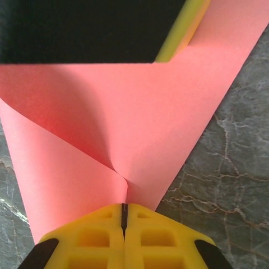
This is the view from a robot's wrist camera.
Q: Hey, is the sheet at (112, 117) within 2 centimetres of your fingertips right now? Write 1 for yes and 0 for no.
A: 0
